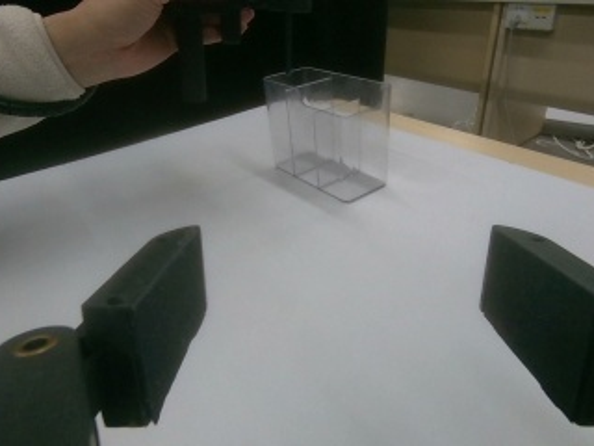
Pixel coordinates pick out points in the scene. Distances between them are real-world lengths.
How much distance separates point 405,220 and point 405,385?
0.169m

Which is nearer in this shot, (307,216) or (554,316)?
(554,316)

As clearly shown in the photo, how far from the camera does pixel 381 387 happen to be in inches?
8.88

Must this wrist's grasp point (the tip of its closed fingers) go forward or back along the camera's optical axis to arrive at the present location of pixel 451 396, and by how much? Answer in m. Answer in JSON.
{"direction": "forward", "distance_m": 0.105}

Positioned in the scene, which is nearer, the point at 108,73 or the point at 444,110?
the point at 108,73

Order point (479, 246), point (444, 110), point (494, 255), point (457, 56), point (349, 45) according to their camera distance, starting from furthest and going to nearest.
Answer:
point (444, 110) → point (457, 56) → point (349, 45) → point (479, 246) → point (494, 255)

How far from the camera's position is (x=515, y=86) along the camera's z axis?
5.438 ft

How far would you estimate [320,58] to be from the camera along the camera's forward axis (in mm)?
1267

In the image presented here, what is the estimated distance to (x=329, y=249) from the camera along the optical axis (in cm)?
33.5

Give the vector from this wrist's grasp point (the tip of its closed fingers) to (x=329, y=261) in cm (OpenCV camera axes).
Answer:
(1.4, 2.2, 21.0)

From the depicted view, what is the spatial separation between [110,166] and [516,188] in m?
0.469

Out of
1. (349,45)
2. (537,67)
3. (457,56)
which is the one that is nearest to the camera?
(349,45)

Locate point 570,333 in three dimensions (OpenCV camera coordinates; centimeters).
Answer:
(5.2, 2.1, 7.5)

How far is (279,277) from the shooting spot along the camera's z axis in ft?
1.017

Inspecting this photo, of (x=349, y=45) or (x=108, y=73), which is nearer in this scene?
(x=108, y=73)

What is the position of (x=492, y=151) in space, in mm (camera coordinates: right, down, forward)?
(249, -91, 505)

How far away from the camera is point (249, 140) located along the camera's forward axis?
0.548 metres

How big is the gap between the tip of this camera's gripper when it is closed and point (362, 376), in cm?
14.7

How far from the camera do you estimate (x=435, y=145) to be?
0.489m

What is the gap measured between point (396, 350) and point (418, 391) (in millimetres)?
30

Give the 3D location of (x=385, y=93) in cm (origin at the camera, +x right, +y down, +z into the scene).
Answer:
(8.0, -11.7, 36.5)

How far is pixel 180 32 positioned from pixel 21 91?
0.140 m

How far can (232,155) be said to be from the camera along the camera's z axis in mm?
508

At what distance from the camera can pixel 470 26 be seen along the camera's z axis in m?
1.664

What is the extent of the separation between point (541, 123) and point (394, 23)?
0.998 m

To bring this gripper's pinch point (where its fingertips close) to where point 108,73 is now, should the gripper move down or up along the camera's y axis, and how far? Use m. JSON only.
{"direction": "up", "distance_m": 0.137}

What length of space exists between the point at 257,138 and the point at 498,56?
59.87 inches
